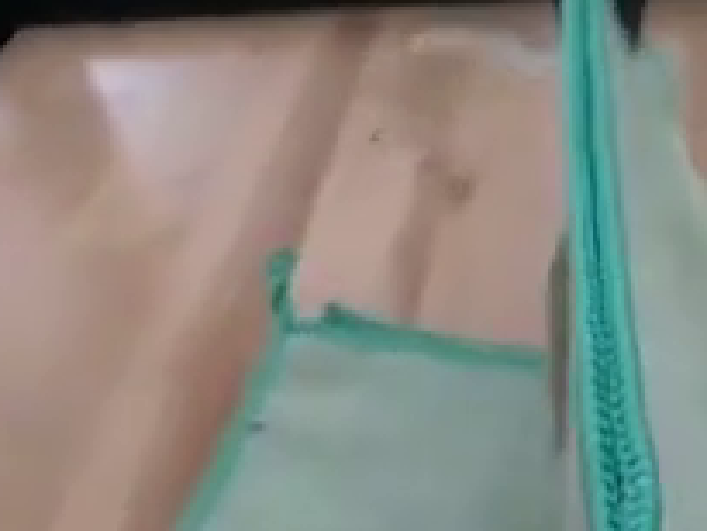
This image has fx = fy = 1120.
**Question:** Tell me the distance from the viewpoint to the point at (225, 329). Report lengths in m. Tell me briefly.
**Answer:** Around 0.356 m.

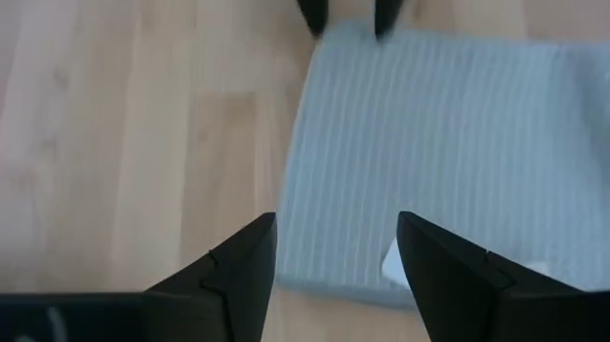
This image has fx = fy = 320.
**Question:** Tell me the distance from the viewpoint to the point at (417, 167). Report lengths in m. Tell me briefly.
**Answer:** Around 0.198 m.

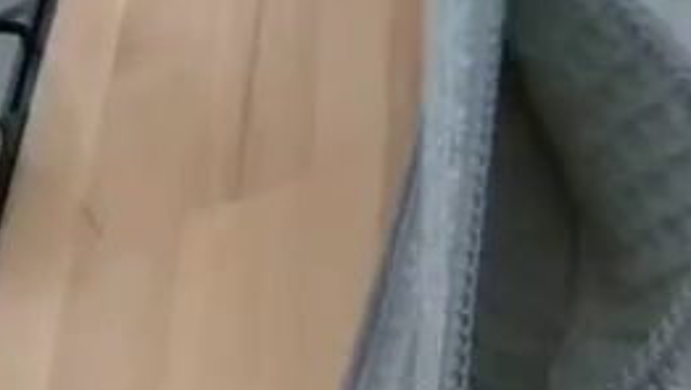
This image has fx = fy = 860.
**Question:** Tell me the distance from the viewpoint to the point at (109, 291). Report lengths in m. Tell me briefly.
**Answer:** Around 0.269 m.

